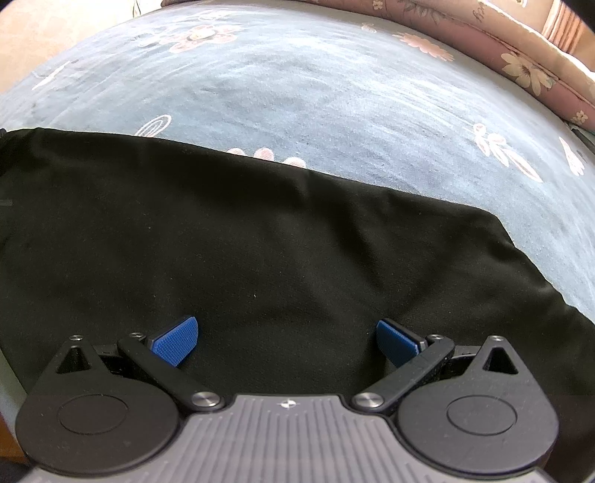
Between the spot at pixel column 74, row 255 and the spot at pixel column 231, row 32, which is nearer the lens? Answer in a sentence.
It's the spot at pixel column 74, row 255.
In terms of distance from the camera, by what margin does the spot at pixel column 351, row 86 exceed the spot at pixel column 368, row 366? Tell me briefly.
About 14.9 cm.
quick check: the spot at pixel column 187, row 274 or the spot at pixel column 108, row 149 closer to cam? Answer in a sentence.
The spot at pixel column 187, row 274 sits closer.
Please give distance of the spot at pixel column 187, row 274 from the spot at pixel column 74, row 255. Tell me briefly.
Around 9.6 cm, point to point.
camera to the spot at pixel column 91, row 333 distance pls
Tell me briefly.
Maybe 13.1 cm.
